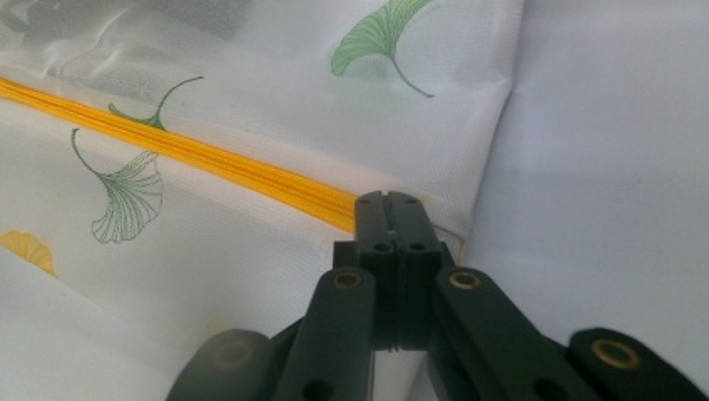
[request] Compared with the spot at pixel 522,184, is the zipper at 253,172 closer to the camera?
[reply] Nope.
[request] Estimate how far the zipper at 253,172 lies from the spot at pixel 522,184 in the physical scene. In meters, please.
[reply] 0.106 m.
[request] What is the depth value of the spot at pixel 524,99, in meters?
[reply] 0.135 m.
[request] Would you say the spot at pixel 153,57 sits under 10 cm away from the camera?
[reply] Nope.
